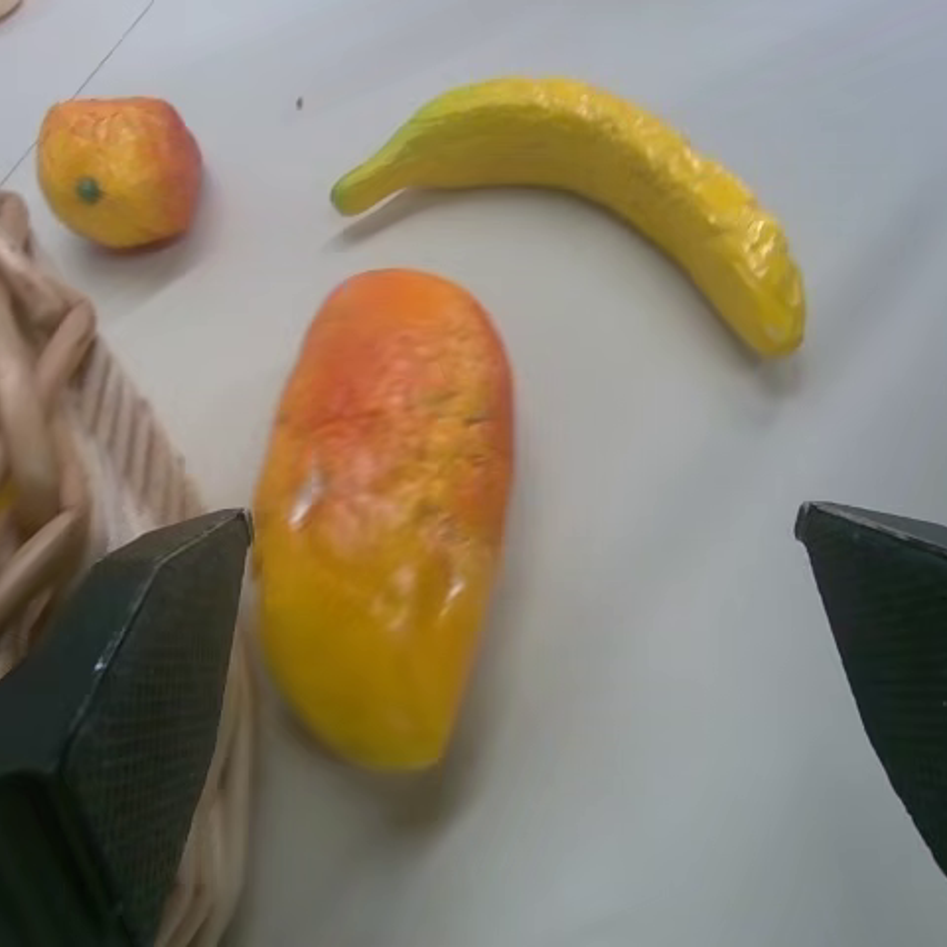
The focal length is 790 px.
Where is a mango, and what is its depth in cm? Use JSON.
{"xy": [385, 513], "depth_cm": 14.3}
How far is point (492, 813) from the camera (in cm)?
15.7
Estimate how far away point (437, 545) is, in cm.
14.3
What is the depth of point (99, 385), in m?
0.128
